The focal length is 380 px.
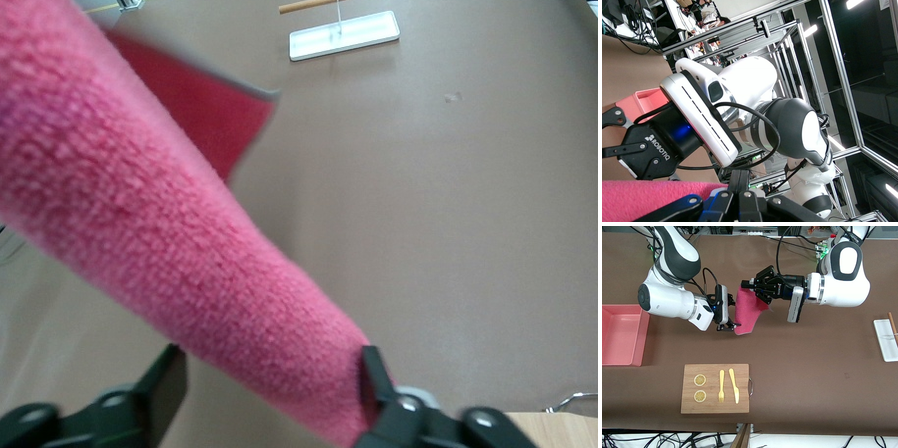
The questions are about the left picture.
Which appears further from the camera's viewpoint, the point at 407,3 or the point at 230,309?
the point at 407,3

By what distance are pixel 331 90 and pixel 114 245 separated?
703 millimetres

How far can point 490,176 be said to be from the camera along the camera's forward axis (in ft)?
1.818

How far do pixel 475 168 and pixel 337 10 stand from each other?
58.2 cm

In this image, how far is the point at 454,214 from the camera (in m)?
0.533

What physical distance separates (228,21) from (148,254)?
106.0 cm

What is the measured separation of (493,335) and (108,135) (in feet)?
1.498

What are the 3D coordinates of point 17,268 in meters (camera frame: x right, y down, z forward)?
(-0.490, 0.079, 0.659)

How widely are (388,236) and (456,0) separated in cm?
63.4

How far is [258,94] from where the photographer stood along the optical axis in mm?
214

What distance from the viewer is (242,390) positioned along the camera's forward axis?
460 mm

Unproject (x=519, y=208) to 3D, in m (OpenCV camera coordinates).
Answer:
(0.303, -0.022, 0.516)

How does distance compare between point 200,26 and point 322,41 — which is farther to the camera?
point 200,26

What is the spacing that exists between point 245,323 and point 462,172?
0.528 m

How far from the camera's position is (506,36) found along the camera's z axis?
0.728 m

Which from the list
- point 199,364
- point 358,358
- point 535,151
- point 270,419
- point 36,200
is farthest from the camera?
point 535,151

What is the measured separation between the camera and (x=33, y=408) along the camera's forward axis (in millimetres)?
105

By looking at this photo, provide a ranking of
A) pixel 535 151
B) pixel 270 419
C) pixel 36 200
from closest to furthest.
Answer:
pixel 36 200
pixel 270 419
pixel 535 151

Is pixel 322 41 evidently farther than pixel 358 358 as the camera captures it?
Yes

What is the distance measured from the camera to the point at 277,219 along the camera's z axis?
1.957 feet

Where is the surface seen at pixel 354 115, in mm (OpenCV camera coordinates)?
(101, -200, 694)

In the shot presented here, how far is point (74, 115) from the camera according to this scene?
0.098 meters

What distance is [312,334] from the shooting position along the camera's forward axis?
0.139 metres
